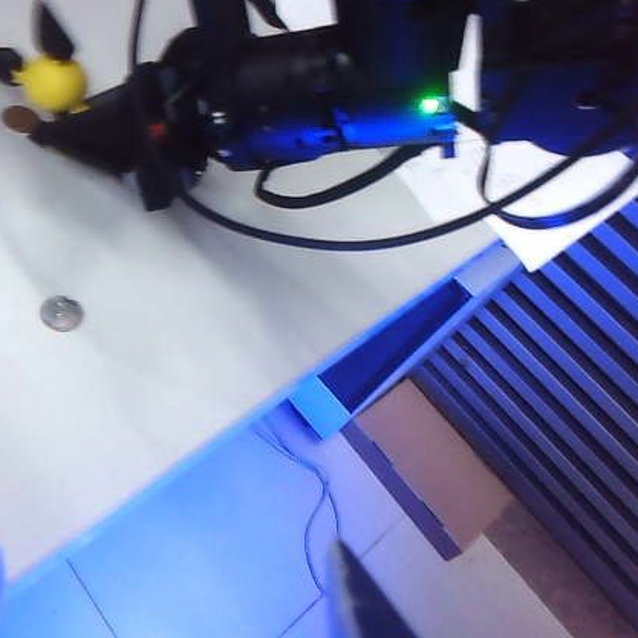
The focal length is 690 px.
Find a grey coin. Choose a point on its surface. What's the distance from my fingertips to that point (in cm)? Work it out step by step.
Where the fingertips would meet: pixel (160, 551), depth ≈ 9.5 cm
Grey coin: pixel (60, 311), depth ≈ 31.5 cm
Forward = object depth - fingertip depth = 31.5 - 9.5 = 22.0 cm
Right of the fingertips ≈ -6.7 cm
Down from the fingertips ≈ -2.0 cm
Straight-line distance = √(forward² + right² + down²) = √(22.0² + (-6.7)² + (-2.0)²) = 23.1 cm
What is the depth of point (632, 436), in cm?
108.5
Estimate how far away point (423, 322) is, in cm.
91.5
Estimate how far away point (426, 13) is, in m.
0.254
